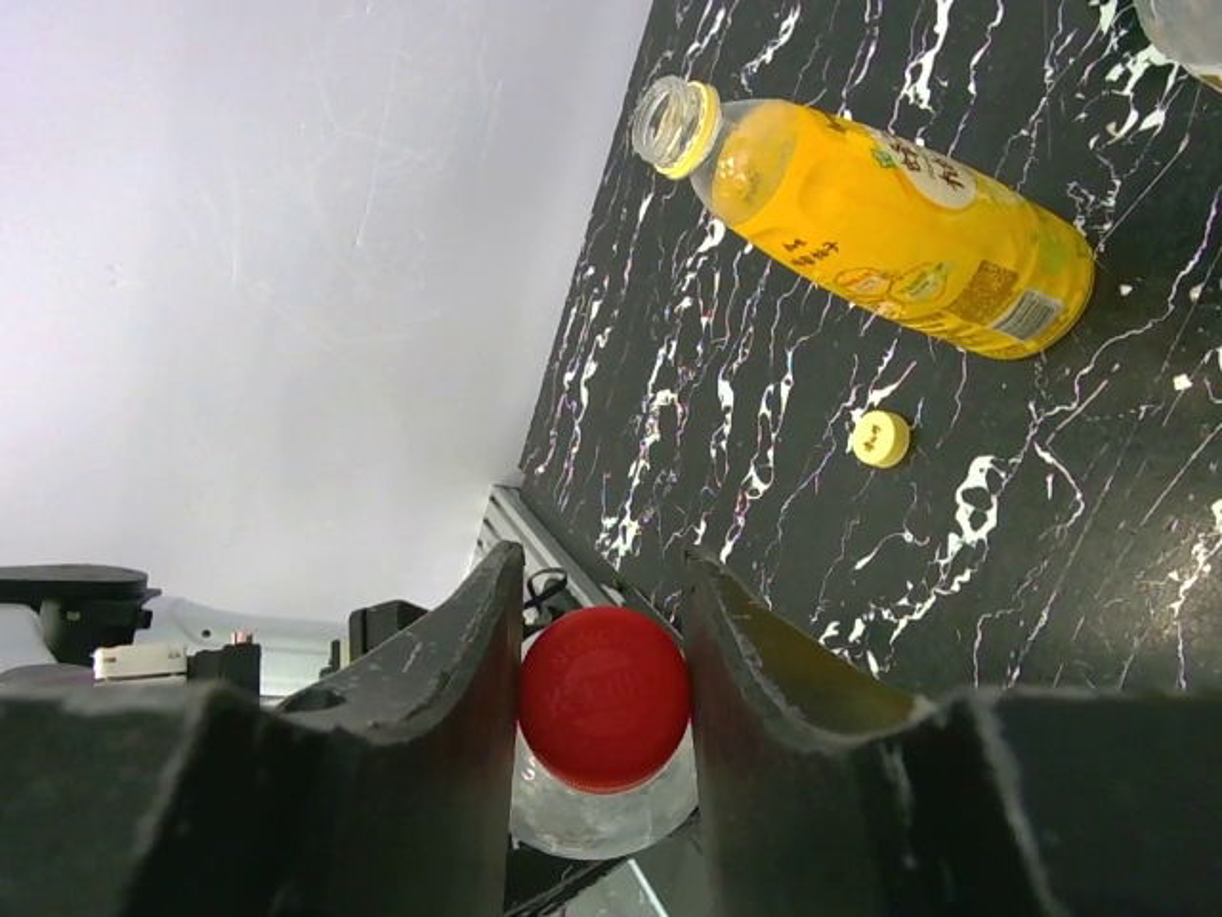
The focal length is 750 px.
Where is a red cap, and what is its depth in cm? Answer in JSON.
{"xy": [604, 698], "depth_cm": 12.3}
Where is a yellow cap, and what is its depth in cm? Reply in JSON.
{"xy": [881, 434], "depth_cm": 40.4}
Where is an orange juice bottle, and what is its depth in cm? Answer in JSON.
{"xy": [898, 228], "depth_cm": 27.0}
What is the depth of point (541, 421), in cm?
81.6
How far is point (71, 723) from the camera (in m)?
0.03
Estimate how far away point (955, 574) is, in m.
0.37
